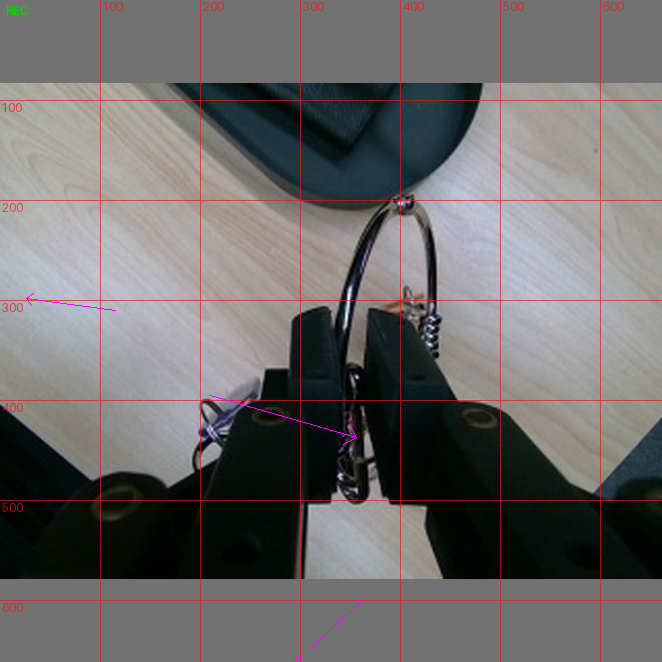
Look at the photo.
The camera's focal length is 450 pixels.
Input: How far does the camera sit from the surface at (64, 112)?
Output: 28.0 centimeters.
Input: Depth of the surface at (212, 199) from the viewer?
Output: 28.9 centimeters.
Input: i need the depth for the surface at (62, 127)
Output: 28.1 centimeters.
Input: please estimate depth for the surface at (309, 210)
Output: 29.4 centimeters.
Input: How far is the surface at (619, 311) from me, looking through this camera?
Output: 31.1 centimeters.
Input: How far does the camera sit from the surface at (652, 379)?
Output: 31.5 centimeters.
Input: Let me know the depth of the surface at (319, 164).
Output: 28.9 centimeters.
